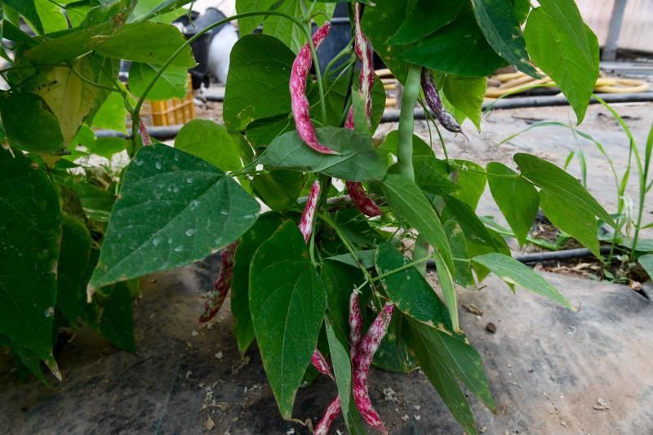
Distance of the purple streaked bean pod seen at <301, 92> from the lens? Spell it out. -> six hundred twenty millimetres
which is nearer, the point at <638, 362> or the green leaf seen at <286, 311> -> the green leaf seen at <286, 311>
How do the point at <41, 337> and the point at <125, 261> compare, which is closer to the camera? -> the point at <125, 261>
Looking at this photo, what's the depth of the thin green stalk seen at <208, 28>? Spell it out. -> six hundred sixty-four millimetres
